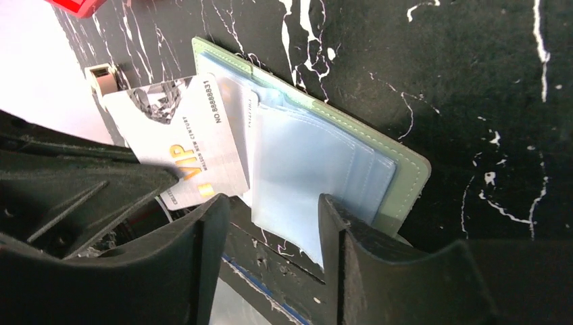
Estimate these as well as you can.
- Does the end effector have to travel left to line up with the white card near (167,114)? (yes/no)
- yes
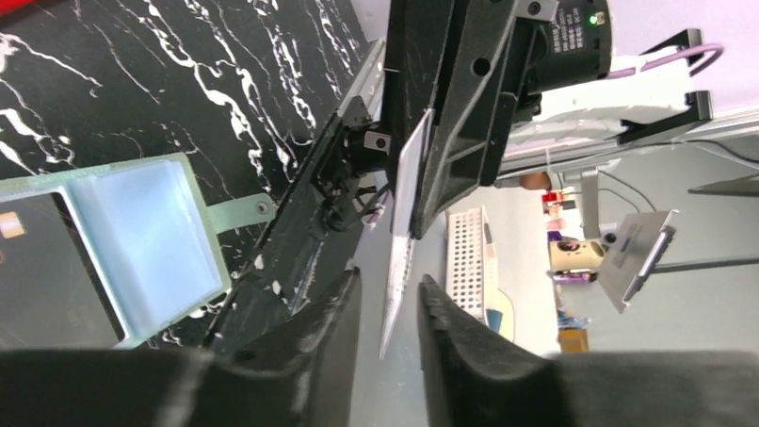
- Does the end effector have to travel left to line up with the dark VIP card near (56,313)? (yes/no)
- yes
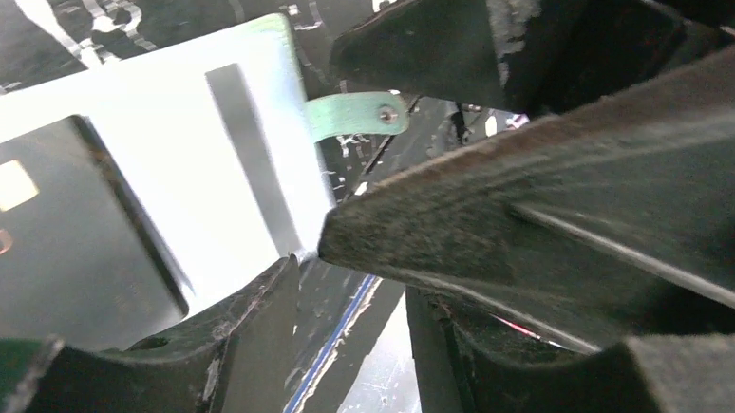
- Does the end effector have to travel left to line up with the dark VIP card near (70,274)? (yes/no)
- yes
